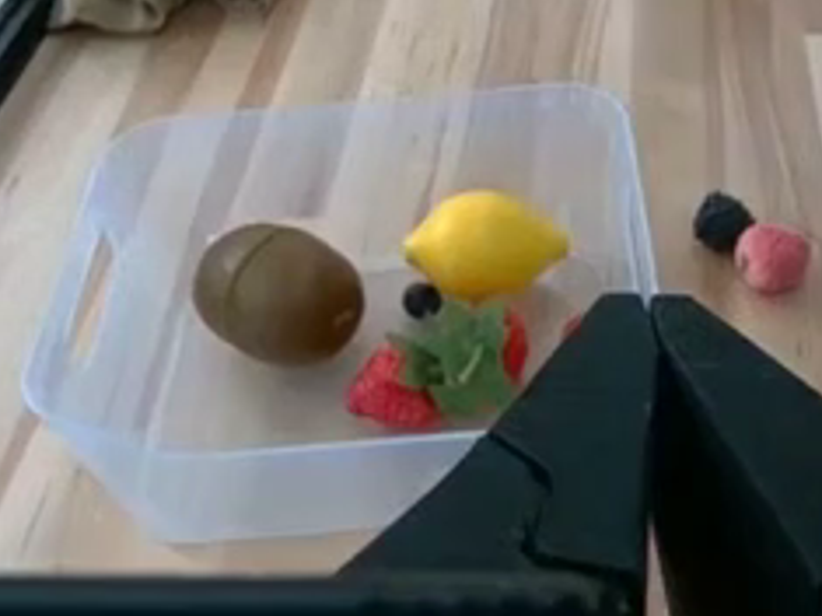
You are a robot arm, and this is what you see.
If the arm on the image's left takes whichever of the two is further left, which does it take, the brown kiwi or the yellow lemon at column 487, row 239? the brown kiwi
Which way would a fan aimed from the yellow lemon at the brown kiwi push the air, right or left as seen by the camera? left
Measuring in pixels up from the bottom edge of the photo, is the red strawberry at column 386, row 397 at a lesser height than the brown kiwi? yes
